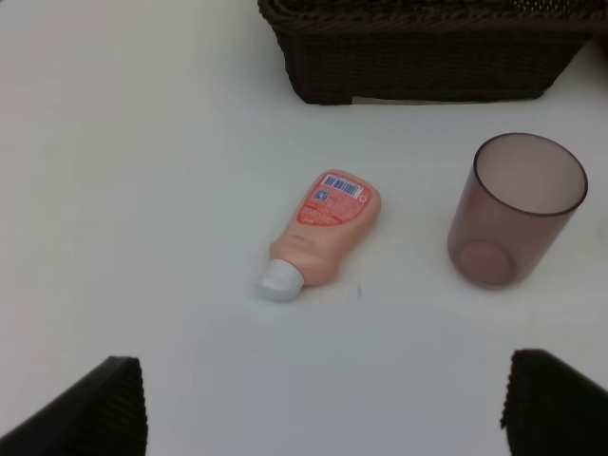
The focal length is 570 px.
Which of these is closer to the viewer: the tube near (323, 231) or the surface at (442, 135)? the tube near (323, 231)
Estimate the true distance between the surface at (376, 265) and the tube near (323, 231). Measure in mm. 53 millimetres
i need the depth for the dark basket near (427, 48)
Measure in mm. 472 millimetres
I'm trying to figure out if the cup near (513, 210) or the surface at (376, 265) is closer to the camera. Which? the cup near (513, 210)
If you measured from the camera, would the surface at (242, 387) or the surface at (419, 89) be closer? the surface at (242, 387)
